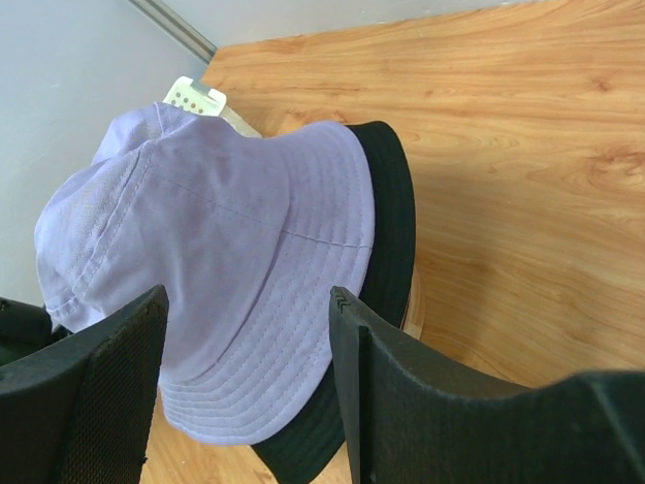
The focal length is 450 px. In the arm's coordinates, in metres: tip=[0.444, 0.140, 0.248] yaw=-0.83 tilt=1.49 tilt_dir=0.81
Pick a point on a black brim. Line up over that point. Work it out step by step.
Black brim: pixel (297, 453)
Where the gripper would land: (492, 418)
Offset right in the picture ≈ -0.067 m
Offset up in the picture ≈ -0.029 m
Picture right, in the arm's axes = (cos(yaw), sin(yaw)) = (cos(-0.83), sin(-0.83)) = (0.675, -0.738)
Picture up, in the arm's axes = (-sin(yaw), cos(yaw)) = (0.738, 0.675)
Move = offset right * picture right + offset up * picture up = -0.067 * (0.675, -0.738) + (-0.029) * (0.738, 0.675) = (-0.067, 0.030) m
New position = tip + move = (0.444, 0.140) + (-0.067, 0.030) = (0.377, 0.170) m
Distance to move = sqrt((-0.067)^2 + 0.030^2) = 0.073 m
Lined up before moving (within 0.02 m)? 0.073 >= 0.02, so no
